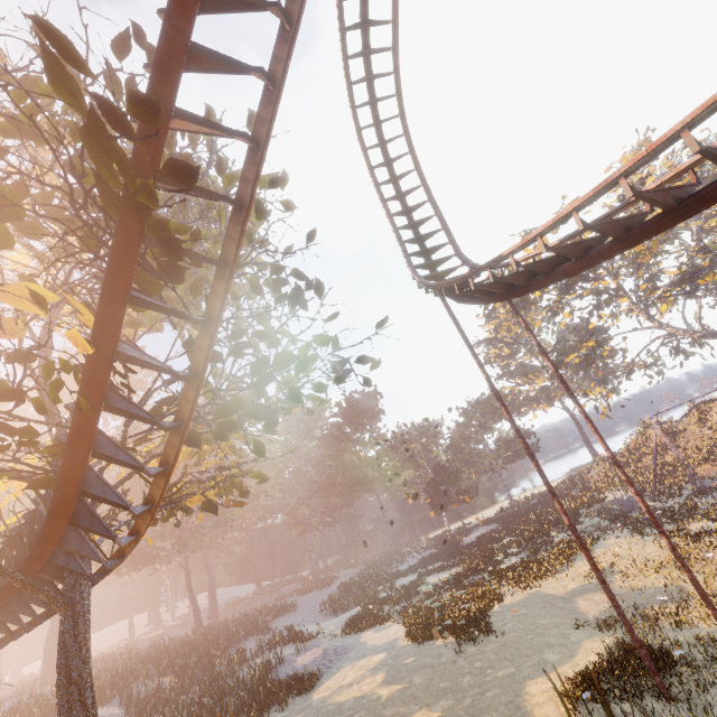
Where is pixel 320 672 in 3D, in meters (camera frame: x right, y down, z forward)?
(-1.92, 16.05, 18.31)

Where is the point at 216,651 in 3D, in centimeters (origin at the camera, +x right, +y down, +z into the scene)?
(-1207, 2495, 3053)

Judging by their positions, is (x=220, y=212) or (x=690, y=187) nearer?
(x=690, y=187)

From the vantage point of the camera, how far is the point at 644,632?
11172 millimetres

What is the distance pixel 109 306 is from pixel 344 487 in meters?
61.3

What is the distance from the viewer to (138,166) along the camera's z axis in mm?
4883

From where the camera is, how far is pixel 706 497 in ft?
81.1

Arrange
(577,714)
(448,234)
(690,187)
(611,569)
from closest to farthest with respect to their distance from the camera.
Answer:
(690,187)
(577,714)
(448,234)
(611,569)

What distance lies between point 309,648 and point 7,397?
86.2ft

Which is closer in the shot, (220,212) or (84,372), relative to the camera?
(84,372)

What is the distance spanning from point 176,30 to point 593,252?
27.3 feet

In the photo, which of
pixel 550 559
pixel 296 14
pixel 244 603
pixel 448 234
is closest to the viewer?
pixel 296 14

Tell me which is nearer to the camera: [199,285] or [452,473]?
[199,285]

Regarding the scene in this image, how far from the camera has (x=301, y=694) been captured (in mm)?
16531

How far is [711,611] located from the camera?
28.0ft

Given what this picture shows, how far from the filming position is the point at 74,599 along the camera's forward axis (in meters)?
7.37

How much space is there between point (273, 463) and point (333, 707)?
5046 centimetres

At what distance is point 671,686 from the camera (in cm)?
804

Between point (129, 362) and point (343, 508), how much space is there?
8124 cm

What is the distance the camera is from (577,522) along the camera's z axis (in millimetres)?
26797

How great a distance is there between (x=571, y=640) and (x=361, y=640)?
1296 centimetres

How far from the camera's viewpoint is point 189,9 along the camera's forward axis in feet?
15.8

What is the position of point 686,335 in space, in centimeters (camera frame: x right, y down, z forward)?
(3271, -229, 3578)
